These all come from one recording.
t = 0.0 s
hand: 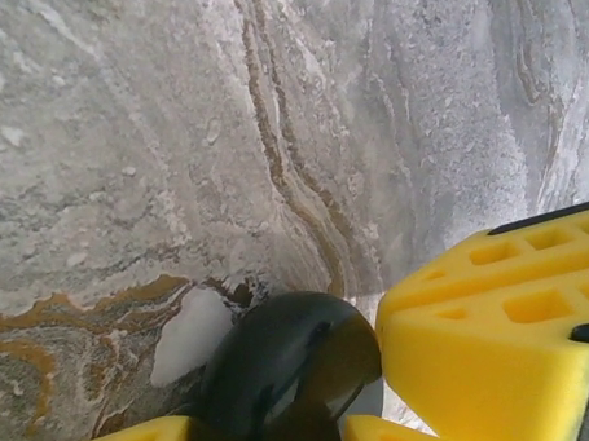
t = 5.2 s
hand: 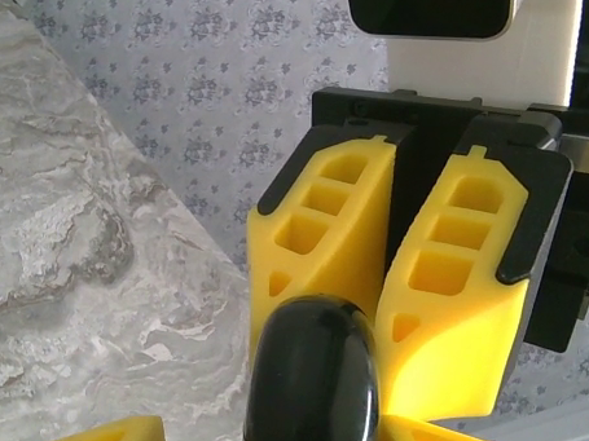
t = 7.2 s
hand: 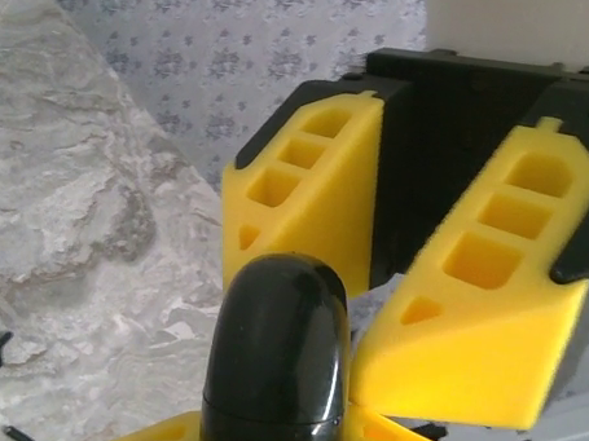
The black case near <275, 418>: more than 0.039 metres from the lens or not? Yes
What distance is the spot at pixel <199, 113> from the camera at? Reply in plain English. From the viewpoint of this photo, the spot at pixel <199, 113> is 0.742 metres away.
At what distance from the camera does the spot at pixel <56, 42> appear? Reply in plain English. From where the picture was taken, the spot at pixel <56, 42> is about 0.609 metres away.
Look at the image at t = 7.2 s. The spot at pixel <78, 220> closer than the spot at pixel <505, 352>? No
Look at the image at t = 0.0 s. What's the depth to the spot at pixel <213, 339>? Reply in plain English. The distance between the lens and the spot at pixel <213, 339> is 0.095 metres.
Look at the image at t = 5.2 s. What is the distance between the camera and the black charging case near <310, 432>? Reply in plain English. The distance from the camera to the black charging case near <310, 432> is 0.069 metres.
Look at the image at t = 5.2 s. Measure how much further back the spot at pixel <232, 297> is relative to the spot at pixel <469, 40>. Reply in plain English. Along the optical axis, the spot at pixel <232, 297> lies beyond the spot at pixel <469, 40> by 0.512 metres.
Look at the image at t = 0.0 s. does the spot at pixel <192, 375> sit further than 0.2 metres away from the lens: No
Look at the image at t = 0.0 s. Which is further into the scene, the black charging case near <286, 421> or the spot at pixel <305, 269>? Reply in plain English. Between the black charging case near <286, 421> and the spot at pixel <305, 269>, the one lying at greater depth is the spot at pixel <305, 269>.
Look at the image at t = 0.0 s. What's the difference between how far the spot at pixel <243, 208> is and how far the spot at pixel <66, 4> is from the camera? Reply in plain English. The difference in camera distance, the spot at pixel <243, 208> minus the spot at pixel <66, 4>, is 0.030 metres.
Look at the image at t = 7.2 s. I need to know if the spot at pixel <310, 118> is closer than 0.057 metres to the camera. No
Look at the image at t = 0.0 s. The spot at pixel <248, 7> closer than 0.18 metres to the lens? Yes
